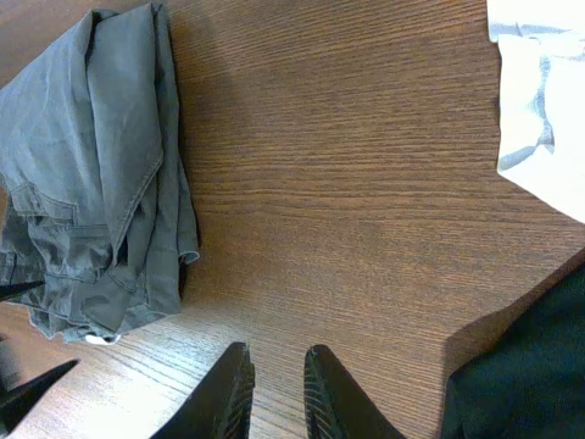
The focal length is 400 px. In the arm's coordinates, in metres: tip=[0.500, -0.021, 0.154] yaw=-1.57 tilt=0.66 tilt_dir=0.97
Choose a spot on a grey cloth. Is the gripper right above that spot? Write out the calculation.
Grey cloth: pixel (107, 101)
Spot straight below the gripper: (426, 261)
Error right in the picture ≈ -0.229 m
Error up in the picture ≈ 0.108 m
Picture right, in the arm's axes = (cos(yaw), sin(yaw)) = (cos(-1.57), sin(-1.57)) = (0.001, -1.000)
Picture up, in the arm's axes = (-sin(yaw), cos(yaw)) = (1.000, 0.001)
Move = error right * picture right + error up * picture up = -0.229 * (0.001, -1.000) + 0.108 * (1.000, 0.001) = (0.108, 0.229) m
Target = tip + move = (0.500, -0.021) + (0.108, 0.229) = (0.608, 0.208) m
Distance to move = sqrt(0.108^2 + 0.229^2) = 0.253 m
Lined up (within 0.02 m)? 0.253 >= 0.02, so no
